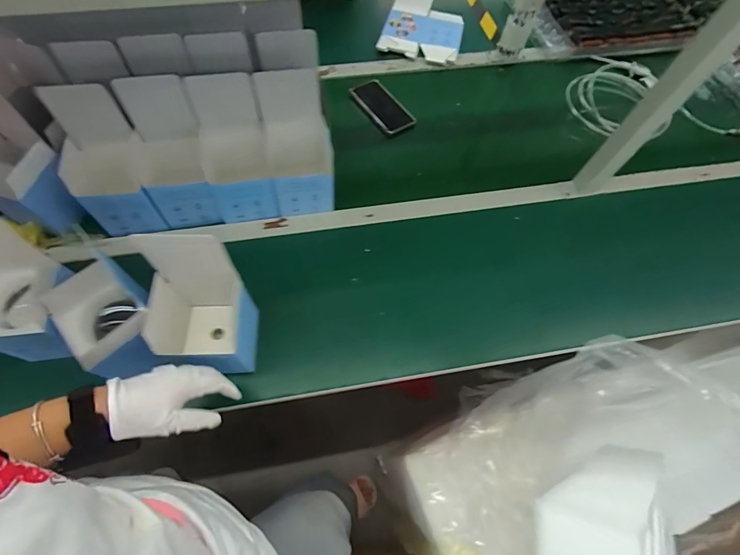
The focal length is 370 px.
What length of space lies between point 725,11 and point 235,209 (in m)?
0.754

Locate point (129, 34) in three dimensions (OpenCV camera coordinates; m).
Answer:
(-0.385, -0.387, 0.560)

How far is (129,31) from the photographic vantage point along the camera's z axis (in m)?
0.555

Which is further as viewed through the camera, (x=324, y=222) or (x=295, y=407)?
(x=295, y=407)

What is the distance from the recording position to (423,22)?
1.031 metres

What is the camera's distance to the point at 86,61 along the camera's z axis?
592 mm

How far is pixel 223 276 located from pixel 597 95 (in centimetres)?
106.0

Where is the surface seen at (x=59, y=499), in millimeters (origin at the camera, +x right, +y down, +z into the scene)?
(-201, 143, 230)

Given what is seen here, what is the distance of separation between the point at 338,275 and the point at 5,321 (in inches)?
23.10

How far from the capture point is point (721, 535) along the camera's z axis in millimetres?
786

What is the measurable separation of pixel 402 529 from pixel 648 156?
1260 mm

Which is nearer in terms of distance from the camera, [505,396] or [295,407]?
[505,396]

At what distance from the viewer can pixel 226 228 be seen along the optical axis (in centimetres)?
69.8

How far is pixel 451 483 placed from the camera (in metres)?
0.739

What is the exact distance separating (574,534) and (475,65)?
3.316 feet

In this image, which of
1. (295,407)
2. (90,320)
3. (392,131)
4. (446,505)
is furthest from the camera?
(295,407)

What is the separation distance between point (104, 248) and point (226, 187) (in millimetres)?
267

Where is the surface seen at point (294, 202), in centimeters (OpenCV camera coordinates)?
(-14.4, -14.1, 68.6)

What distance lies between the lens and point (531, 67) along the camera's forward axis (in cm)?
99.4

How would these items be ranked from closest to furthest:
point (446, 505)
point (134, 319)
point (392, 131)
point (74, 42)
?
point (134, 319) < point (74, 42) < point (446, 505) < point (392, 131)

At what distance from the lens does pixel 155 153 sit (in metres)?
0.626

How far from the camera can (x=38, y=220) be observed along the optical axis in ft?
2.023

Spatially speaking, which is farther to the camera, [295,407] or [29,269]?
[295,407]
